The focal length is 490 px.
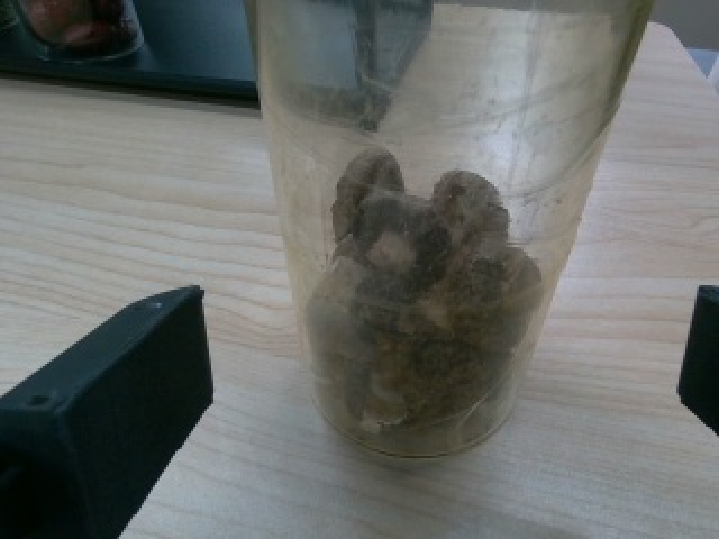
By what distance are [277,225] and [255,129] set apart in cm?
8.9

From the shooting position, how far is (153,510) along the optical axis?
0.401 feet

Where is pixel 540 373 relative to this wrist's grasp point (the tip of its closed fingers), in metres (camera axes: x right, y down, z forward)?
(0.037, 0.026, 0.035)

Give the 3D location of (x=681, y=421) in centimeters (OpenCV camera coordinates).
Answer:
(9.3, 4.4, 13.2)

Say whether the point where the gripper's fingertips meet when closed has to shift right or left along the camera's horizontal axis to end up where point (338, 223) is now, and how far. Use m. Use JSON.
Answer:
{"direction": "left", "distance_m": 0.023}

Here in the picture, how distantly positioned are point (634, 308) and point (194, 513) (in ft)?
0.492

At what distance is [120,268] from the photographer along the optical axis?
0.188 metres

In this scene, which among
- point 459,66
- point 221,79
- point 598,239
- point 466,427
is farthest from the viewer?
point 221,79

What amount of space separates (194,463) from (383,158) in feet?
0.323

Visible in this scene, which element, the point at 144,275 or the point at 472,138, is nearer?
the point at 472,138

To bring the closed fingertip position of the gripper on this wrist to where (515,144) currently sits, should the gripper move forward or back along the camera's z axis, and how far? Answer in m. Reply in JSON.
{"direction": "back", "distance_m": 0.037}

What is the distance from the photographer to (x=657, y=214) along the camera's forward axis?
0.204 meters

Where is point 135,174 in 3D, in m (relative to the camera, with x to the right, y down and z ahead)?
(-0.103, -0.044, 0.236)

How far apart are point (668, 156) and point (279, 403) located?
0.755 ft

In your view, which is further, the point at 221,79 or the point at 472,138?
the point at 221,79

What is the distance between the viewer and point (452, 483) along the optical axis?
0.123m

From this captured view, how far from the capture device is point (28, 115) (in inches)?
11.13

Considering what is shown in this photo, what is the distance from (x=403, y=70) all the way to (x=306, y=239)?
0.039 metres

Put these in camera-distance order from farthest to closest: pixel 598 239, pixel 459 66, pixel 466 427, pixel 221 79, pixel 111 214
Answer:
1. pixel 221 79
2. pixel 111 214
3. pixel 598 239
4. pixel 466 427
5. pixel 459 66

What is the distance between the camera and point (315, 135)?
0.261 feet

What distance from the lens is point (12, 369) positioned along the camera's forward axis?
6.13 inches

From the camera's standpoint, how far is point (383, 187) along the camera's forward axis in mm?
79

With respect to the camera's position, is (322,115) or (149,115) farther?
(149,115)

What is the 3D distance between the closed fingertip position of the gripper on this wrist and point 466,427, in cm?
3.6

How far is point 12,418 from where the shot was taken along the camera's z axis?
0.186 ft

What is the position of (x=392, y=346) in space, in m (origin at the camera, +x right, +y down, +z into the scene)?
(0.007, 0.016, 0.099)

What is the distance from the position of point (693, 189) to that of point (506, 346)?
0.577 feet
